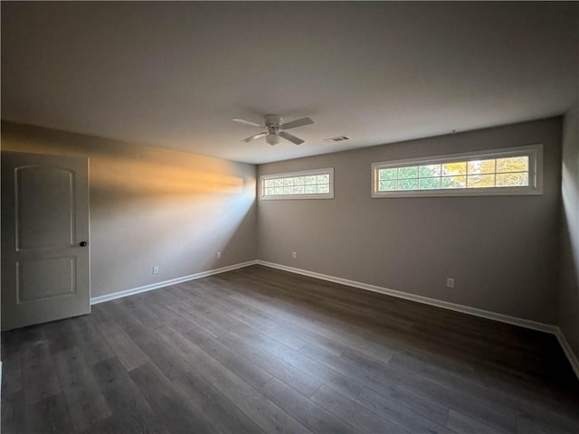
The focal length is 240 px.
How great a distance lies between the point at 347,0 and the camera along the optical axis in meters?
1.17

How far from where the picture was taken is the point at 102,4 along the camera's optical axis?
3.96 ft

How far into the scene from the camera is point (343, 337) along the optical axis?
103 inches

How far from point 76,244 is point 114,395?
217 centimetres

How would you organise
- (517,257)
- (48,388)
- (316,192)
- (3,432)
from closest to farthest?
(3,432)
(48,388)
(517,257)
(316,192)

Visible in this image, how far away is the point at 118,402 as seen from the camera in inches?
68.2

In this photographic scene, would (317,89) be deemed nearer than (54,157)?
Yes

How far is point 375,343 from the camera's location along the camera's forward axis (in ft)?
8.21

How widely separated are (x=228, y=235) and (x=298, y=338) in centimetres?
319

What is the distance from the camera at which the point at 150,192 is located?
4.05m

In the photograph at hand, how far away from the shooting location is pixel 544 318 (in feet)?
9.04

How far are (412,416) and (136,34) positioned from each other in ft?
9.99

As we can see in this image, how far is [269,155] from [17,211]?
11.8ft

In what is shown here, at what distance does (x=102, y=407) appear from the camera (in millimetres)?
1694

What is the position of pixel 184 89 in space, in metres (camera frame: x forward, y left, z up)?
(2.09, 0.93, 1.12)

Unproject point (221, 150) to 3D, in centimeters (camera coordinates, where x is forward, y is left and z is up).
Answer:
(430, 124, 121)

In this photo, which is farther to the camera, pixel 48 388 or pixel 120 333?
pixel 120 333

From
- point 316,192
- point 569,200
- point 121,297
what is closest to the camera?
point 569,200

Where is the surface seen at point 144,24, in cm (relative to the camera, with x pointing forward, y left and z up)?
(134, 82, 109)

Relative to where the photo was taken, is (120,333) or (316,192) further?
(316,192)

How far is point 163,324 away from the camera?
9.47ft

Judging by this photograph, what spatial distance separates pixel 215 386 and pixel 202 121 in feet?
8.91

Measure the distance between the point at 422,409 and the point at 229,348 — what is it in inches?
67.6
